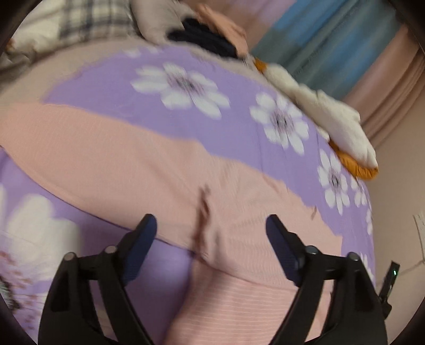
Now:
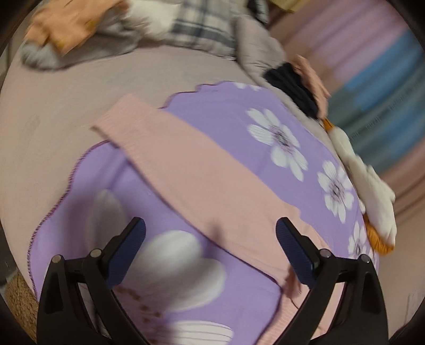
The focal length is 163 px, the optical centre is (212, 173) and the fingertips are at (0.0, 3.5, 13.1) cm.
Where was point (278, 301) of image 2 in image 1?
[187, 269]
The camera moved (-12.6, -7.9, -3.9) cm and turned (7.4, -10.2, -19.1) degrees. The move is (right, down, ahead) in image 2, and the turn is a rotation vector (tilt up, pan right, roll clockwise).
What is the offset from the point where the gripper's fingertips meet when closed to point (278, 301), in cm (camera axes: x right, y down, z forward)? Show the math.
Match in image 1: (187, 269)
Lens distortion: too large to triangulate
Depth ~ 16.5 cm
Right of the camera ~ 9.3 cm
Down from the camera ~ 18.1 cm
Offset = (right, down, depth) - fingertips = (9.3, 18.1, 16.5) - (0.0, 3.5, 13.1) = (9.3, 14.6, 3.4) cm
Would the fingertips close on that exact spot? no
